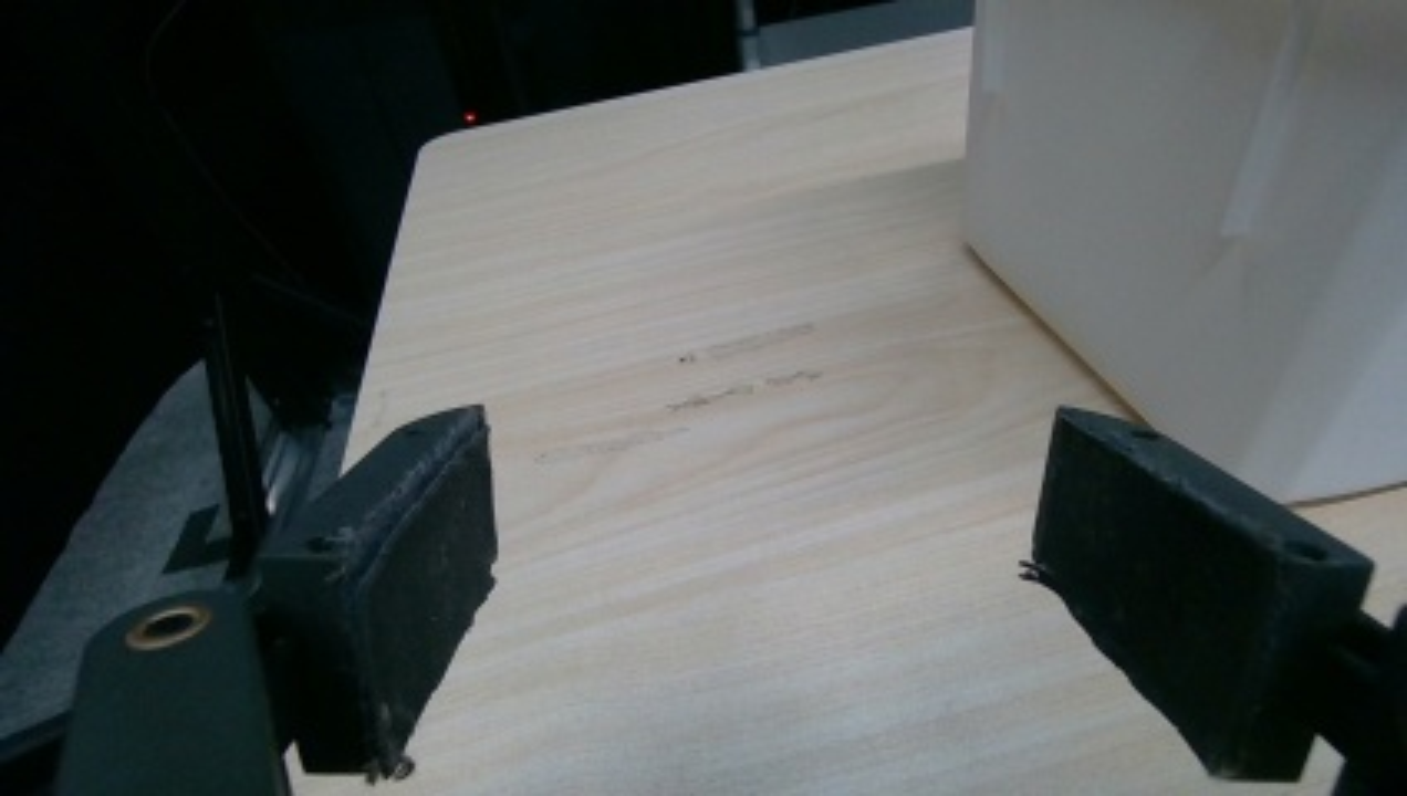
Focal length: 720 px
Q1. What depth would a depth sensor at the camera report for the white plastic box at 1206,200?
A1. 176 millimetres

